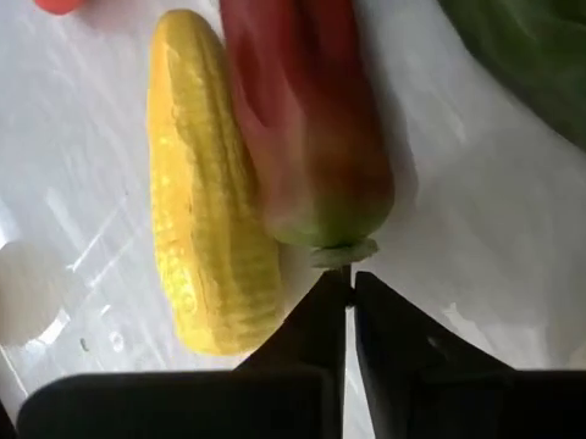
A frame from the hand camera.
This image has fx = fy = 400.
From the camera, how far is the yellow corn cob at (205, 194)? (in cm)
~12.5 cm
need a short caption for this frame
Gripper reaching for toy-like vegetables
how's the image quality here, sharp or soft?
Somewhat soft and blurry
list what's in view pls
A yellow corn cob, a red and green pepper, a dark green item, a bit of something red, and black gripper jaws on a pale shiny surface.
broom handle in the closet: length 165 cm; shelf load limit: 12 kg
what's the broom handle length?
165 cm
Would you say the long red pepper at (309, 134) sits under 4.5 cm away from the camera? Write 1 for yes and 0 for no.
0
